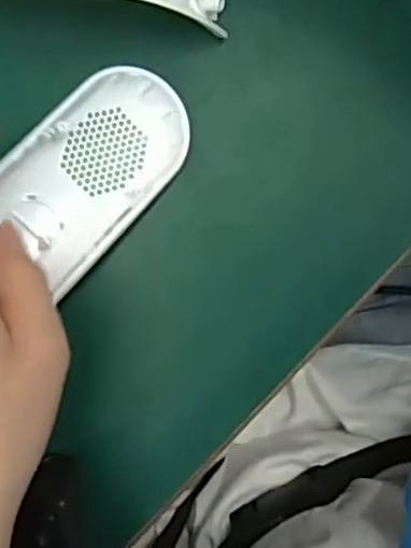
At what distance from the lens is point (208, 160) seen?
31.6cm

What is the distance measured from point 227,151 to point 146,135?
37mm

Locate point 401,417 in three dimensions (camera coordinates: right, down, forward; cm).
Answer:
(11.0, 8.0, 41.1)

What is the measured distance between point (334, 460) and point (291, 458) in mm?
23

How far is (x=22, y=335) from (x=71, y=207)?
8.4 cm

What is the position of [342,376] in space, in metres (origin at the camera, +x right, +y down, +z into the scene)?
(0.081, 0.060, 0.428)

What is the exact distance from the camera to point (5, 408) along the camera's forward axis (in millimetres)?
216

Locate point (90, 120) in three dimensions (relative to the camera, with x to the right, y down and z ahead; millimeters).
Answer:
(-50, -67, 299)

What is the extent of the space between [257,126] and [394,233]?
0.253 ft

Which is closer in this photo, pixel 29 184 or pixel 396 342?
pixel 29 184

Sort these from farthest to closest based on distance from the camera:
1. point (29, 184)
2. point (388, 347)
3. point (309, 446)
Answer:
point (388, 347) > point (309, 446) > point (29, 184)

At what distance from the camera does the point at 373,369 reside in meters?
0.43

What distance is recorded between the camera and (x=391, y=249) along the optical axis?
32.0 centimetres

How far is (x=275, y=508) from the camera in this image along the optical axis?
0.38 meters

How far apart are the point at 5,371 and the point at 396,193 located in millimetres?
190

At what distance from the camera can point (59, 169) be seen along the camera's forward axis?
292mm

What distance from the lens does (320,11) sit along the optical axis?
0.31 meters

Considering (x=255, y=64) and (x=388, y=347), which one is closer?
(x=255, y=64)

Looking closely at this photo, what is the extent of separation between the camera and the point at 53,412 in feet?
0.75

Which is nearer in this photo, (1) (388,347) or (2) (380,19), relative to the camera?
(2) (380,19)

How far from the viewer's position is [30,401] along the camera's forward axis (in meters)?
0.22

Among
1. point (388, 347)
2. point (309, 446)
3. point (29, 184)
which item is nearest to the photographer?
point (29, 184)

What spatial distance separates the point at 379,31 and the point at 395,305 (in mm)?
222
